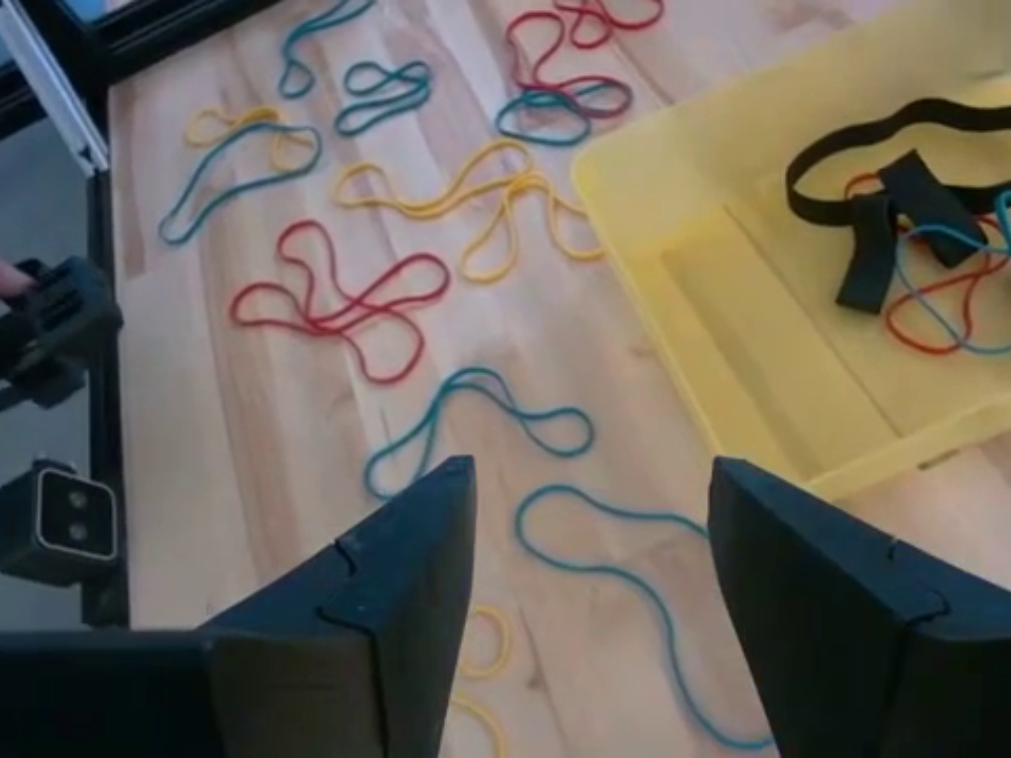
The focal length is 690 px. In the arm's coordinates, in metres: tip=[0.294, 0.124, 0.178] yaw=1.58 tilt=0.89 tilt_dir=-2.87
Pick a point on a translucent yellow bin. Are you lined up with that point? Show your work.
Translucent yellow bin: pixel (715, 274)
Where the gripper would land if it went straight down: (714, 639)
Gap right in the image ≈ 0.020 m
Gap up in the image ≈ 0.173 m
Image right, in the arm's axes = (cos(yaw), sin(yaw)) = (cos(1.58), sin(1.58)) = (-0.009, 1.000)
Image up, in the arm's axes = (-sin(yaw), cos(yaw)) = (-1.000, -0.009)
Move = gap right · image right + gap up · image up = 0.020 · (-0.009, 1.000) + 0.173 · (-1.000, -0.009) = (-0.173, 0.018) m
New position = tip + move = (0.294, 0.124) + (-0.173, 0.018) = (0.121, 0.142) m
Distance to move = √((-0.173)² + 0.018²) = 0.174 m
Lined up (within 0.02 m)? 0.174 ≥ 0.02, so no
